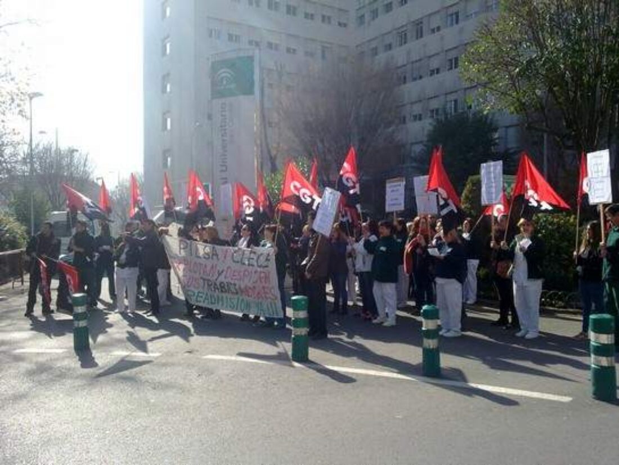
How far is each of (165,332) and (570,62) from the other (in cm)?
1129

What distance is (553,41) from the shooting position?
16453 mm

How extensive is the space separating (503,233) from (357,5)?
1980 inches

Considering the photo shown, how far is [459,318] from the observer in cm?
1041

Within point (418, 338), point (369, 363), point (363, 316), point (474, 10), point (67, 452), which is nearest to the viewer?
point (67, 452)

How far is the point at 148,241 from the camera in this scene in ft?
43.1

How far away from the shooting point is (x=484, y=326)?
37.0 feet

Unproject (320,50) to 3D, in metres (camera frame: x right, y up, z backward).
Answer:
(0.97, 16.12, -60.09)

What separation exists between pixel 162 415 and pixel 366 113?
109ft

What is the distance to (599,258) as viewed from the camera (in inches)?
380

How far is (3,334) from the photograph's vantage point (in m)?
11.8

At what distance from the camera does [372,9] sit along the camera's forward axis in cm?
5469

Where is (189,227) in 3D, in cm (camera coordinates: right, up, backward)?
(-269, 12, -1526)

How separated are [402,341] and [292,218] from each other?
6.38m

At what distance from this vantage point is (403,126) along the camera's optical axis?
161ft

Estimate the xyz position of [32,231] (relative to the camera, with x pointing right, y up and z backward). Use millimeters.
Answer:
(-14598, 74, -35812)

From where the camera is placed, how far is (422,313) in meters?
7.68

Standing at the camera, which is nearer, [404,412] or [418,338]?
[404,412]

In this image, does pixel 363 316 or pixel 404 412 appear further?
pixel 363 316

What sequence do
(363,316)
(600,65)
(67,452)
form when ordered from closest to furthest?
(67,452), (363,316), (600,65)

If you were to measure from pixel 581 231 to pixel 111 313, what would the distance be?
9491 millimetres

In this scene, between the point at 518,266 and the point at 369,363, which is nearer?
the point at 369,363

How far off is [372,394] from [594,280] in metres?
4.48
